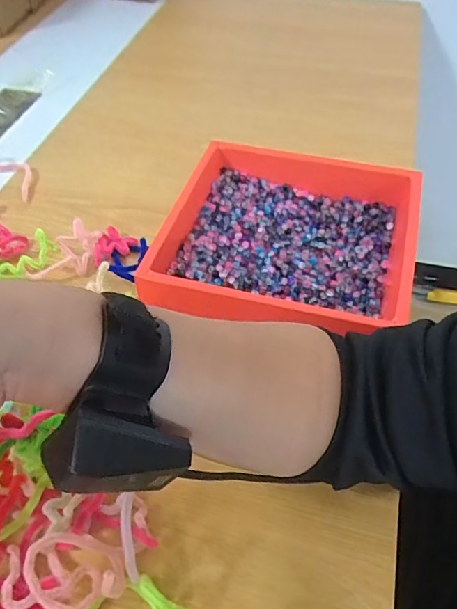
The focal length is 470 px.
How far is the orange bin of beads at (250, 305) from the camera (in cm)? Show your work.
Edge pixels: (139, 264), (411, 305)
True span: about 27.8 cm
Apparent span = sqrt((411 - 139)^2 + (305 - 264)^2) = 275 px
Depth = focal length * true span / apparent span = 470 * 27.8 / 275 = 47.5 cm
